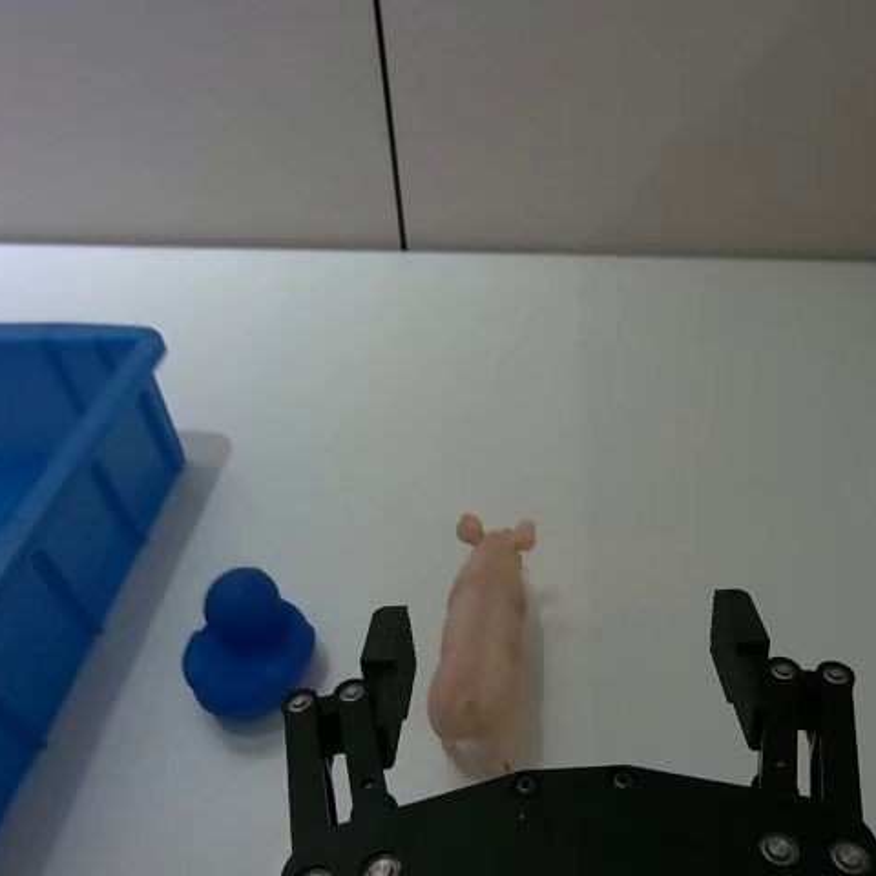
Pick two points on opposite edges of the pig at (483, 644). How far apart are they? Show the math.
Actual span ≈ 2.8 cm
Endpoints: (442, 639), (522, 649)
Apparent span = √((522 − 442)² + (649 − 639)²) = 81 px
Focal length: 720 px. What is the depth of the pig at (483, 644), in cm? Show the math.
Distance from the camera = focal length × actual span ÷ apparent span = 720 × 2.8 ÷ 81 = 24.9 cm
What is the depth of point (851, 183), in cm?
51.8
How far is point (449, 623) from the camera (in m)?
0.253
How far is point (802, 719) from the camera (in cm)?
14.5
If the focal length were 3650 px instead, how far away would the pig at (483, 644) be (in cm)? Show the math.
Distance from the camera = focal length × actual span ÷ apparent span = 3650 × 2.8 ÷ 81 = 126.2 cm
